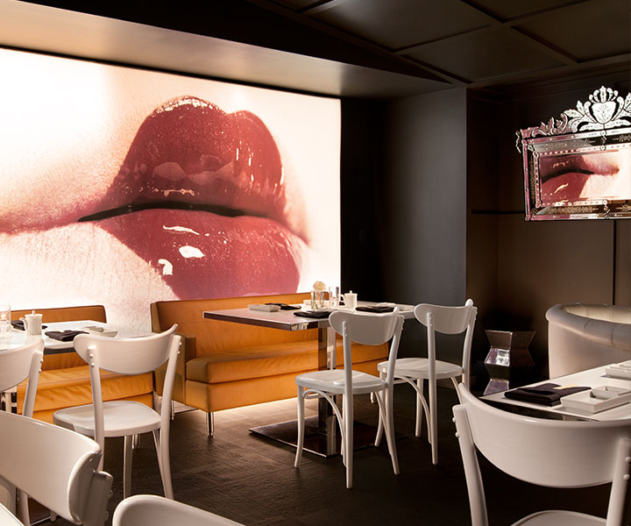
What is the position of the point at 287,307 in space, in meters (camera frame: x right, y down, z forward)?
(-0.19, 0.31, 4.86)

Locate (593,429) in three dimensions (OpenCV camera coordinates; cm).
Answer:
(61, 36, 151)

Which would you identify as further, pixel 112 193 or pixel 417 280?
pixel 417 280

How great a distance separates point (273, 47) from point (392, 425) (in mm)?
2807

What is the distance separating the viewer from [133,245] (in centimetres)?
544

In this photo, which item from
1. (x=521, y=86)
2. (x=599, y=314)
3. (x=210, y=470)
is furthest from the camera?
(x=521, y=86)

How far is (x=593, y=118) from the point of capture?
591 cm

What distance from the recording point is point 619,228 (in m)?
5.86

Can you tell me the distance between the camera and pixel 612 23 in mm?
4832

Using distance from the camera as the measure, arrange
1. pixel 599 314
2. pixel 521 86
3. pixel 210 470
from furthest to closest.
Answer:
pixel 521 86, pixel 599 314, pixel 210 470

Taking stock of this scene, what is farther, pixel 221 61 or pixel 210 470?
pixel 221 61

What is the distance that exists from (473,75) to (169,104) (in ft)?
8.55

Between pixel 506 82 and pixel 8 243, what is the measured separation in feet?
14.4

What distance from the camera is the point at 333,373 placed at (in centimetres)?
412

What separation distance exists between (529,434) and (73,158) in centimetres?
437

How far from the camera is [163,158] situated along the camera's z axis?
5594mm

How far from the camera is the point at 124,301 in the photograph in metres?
5.41

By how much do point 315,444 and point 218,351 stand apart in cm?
142

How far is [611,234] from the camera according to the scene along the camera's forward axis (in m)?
5.90

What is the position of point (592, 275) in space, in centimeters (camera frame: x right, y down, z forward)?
(242, 11, 604)

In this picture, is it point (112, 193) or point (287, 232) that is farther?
point (287, 232)

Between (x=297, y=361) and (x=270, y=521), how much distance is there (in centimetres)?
221

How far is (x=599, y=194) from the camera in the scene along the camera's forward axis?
5.91 metres
